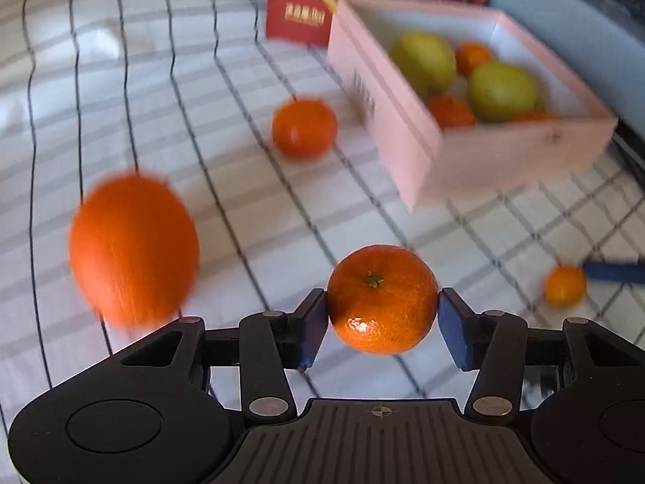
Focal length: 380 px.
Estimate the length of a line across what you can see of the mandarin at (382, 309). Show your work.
True span ≈ 4.0 cm
Edges: (382, 245), (382, 355)
Span in pixels = 355 − 245 = 110 px
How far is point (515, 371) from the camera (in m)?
0.070
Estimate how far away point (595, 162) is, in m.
0.347
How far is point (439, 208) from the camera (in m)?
0.264
